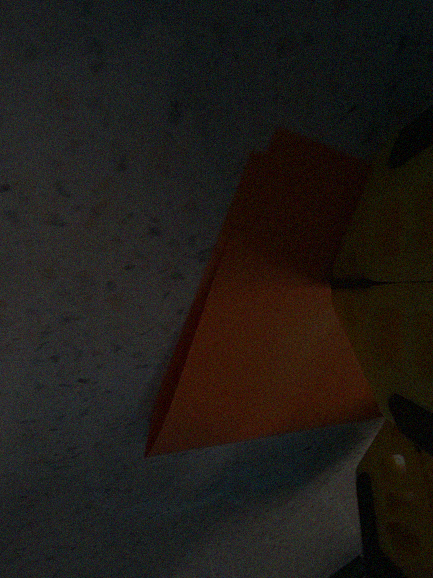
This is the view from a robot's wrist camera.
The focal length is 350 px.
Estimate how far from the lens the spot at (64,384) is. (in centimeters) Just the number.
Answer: 8.5
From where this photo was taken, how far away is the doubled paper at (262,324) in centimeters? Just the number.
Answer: 9.1
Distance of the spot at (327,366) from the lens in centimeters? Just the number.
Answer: 11.6
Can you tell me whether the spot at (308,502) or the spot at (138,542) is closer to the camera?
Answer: spot at (138,542)
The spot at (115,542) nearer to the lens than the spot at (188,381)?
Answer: No
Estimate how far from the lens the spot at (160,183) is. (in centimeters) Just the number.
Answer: 6.2
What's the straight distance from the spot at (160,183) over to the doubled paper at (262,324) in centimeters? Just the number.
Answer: 4.6
